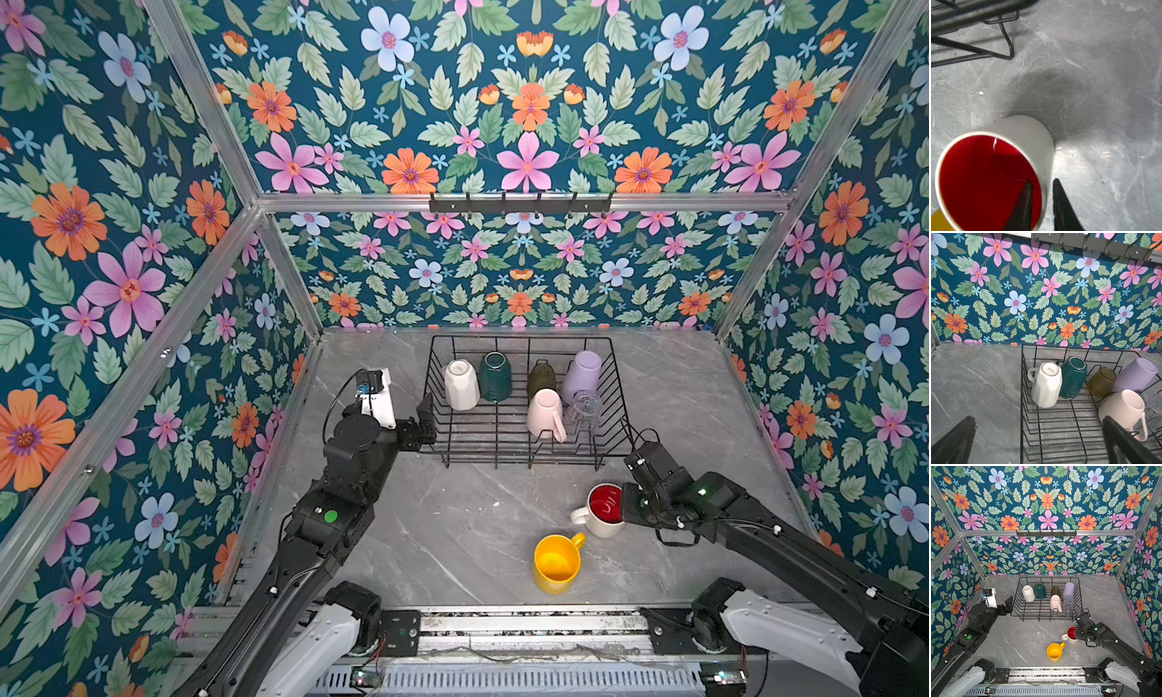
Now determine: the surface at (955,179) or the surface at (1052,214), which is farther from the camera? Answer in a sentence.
That would be the surface at (955,179).
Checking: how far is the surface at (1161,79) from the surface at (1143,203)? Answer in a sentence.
They're about 133mm apart.
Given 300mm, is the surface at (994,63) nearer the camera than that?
yep
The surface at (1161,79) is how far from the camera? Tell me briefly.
Estimated at 138mm.
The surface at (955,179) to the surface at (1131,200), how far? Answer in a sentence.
I get 189mm.
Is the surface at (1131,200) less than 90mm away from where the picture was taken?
nope
